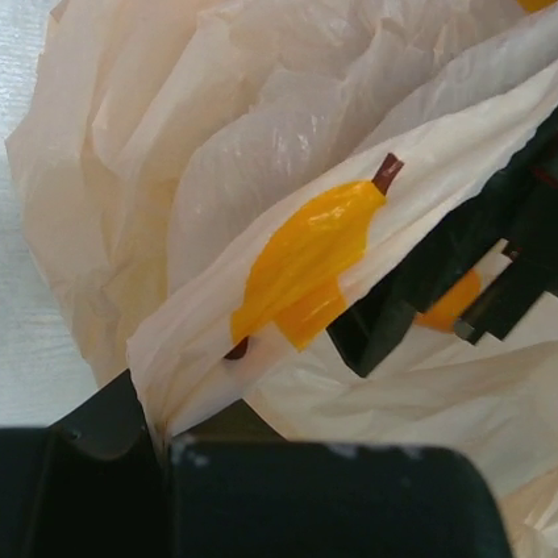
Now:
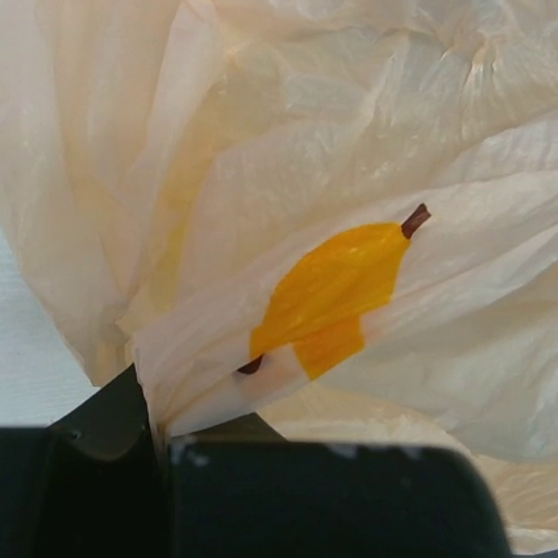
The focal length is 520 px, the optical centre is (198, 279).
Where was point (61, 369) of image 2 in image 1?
[38, 401]
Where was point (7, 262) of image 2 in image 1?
out of view
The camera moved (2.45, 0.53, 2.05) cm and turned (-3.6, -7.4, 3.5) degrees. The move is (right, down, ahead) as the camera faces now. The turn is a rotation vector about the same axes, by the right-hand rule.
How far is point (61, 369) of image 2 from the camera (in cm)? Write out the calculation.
Same point in image 1: (38, 401)
Lens distortion: small
With the camera's turn undone = (38, 401) rotated by (3.6, 7.4, -3.5) degrees = (117, 371)
Shift in x = 117 - 61 = 56 px
Pixels from centre = 117 - 198 = -81 px
Depth = (focal length * move right - pixels from centre * move ahead) / shift = (520 * 2.45 - (-81) * 2.05) / 56 = (1274 - (-166.05)) / 56 = 1440.05 / 56 = 25.7 cm
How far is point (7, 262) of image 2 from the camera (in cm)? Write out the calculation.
Same point in image 1: out of view, so can't triangulate
Depth by eye: about 24.0 cm
